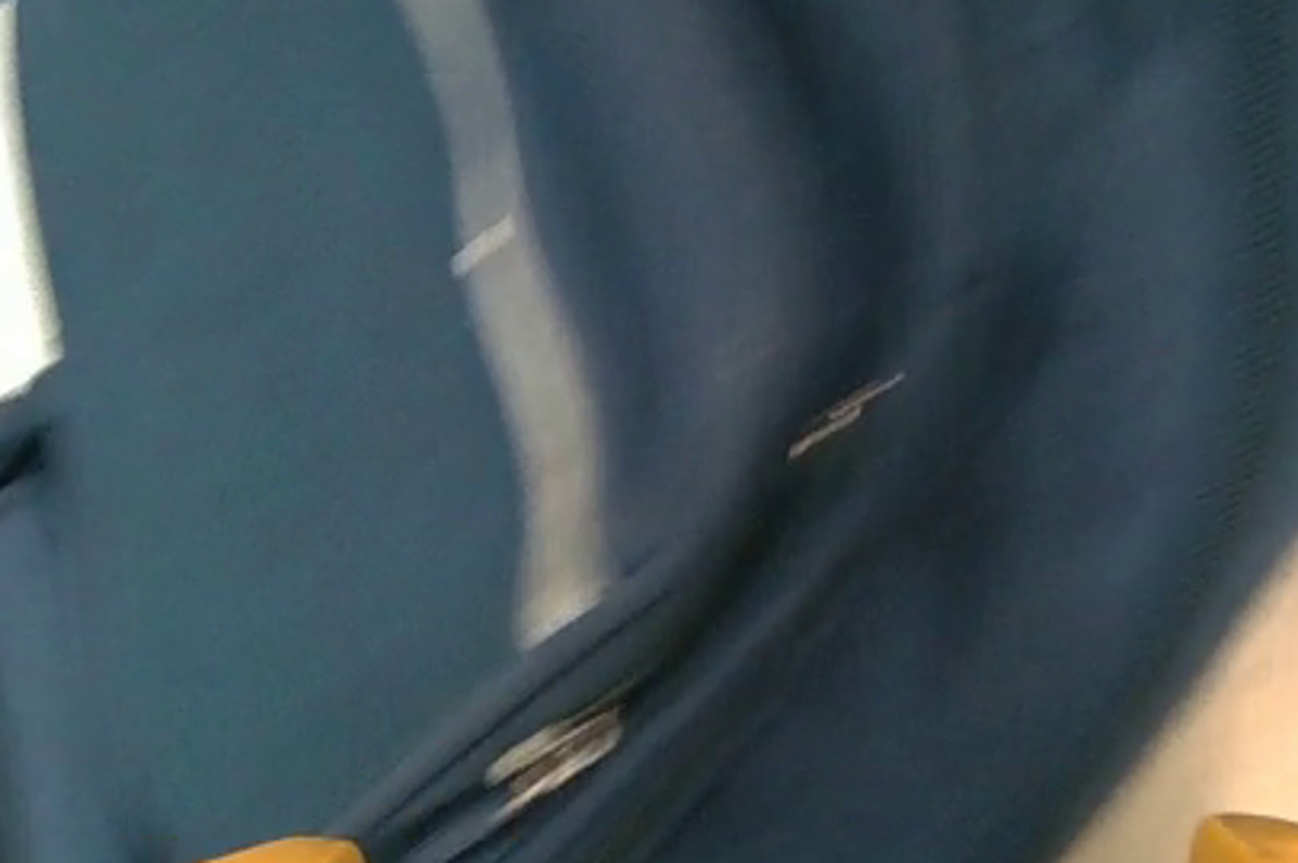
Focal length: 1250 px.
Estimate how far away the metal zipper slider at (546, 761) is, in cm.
17.0
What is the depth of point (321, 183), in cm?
20.8
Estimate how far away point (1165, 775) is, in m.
0.20
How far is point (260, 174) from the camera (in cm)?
21.7
